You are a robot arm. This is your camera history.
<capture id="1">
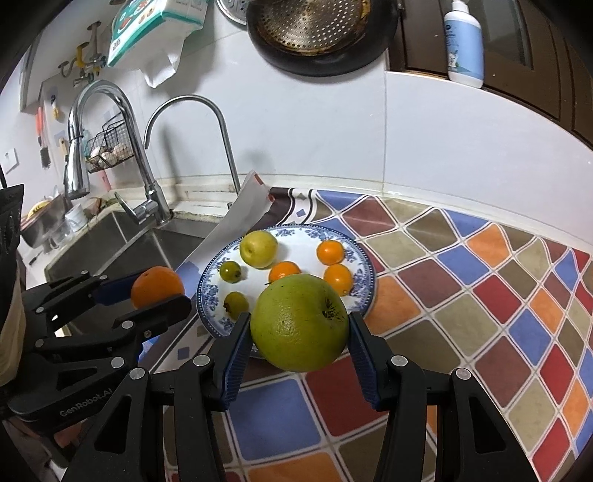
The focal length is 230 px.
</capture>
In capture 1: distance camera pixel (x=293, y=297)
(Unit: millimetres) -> about 97 millimetres
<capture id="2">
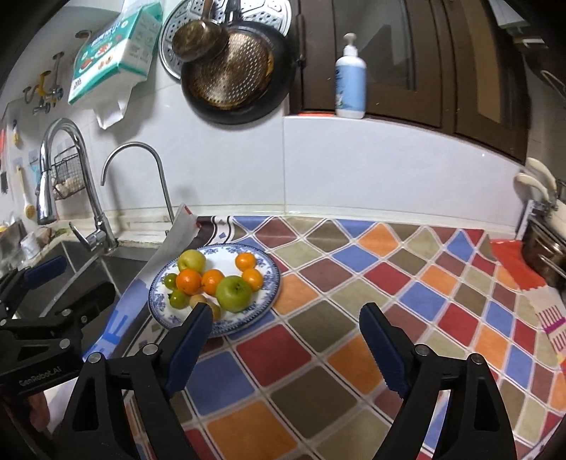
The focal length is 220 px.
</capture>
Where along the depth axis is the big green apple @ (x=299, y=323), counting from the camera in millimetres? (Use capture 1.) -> about 91 millimetres
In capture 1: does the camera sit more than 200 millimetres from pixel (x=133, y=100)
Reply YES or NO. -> YES
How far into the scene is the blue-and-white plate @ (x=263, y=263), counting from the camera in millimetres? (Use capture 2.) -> about 369 millimetres
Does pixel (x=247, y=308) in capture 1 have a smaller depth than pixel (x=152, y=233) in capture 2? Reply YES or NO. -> YES
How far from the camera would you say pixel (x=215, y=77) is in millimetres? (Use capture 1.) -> about 313 millimetres
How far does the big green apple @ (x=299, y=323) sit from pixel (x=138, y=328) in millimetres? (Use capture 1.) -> about 91 millimetres
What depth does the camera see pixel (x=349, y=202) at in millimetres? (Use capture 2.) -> about 440 millimetres
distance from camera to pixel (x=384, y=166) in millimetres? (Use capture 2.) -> about 388 millimetres
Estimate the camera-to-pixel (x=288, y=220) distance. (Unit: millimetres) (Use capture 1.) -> about 391 millimetres
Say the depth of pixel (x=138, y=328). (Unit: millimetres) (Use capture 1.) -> about 99 millimetres
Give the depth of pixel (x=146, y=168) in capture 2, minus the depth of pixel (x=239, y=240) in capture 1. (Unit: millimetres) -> 101 millimetres
